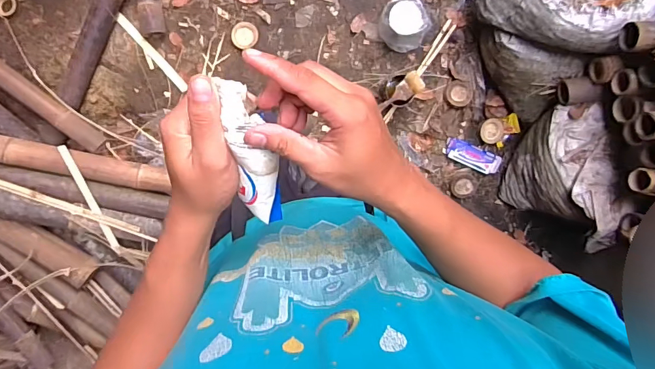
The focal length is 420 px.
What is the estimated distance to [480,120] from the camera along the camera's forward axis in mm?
1488

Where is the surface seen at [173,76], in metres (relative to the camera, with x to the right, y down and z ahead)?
(-0.515, -0.363, 1.410)

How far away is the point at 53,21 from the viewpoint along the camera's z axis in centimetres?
136.3

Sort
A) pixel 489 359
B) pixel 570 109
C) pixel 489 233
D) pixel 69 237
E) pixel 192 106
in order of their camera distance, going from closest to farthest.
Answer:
pixel 489 359 < pixel 192 106 < pixel 489 233 < pixel 570 109 < pixel 69 237

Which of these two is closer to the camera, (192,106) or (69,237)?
(192,106)

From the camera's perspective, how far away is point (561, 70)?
1238 millimetres

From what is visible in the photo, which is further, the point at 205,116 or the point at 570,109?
the point at 570,109

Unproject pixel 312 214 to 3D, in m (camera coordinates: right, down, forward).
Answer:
(-0.020, 0.041, 0.580)

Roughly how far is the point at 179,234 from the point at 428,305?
210 millimetres

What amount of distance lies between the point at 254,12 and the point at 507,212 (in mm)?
1135

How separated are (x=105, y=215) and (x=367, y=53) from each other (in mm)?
1005

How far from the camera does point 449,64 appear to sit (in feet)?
4.805

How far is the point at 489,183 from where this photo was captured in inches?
59.90

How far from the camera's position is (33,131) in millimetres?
1356

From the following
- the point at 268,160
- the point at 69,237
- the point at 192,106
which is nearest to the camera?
the point at 192,106

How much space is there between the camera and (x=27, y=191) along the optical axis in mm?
1259

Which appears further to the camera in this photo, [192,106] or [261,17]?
[261,17]

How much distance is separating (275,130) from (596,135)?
1.259 meters

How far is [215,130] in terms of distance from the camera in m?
0.319

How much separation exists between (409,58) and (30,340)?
152.1 centimetres

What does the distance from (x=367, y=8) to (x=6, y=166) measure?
122.4 cm

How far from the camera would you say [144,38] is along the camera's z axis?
137.0 cm

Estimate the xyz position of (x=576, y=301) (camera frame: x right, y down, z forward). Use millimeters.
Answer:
(205, 96, 347)
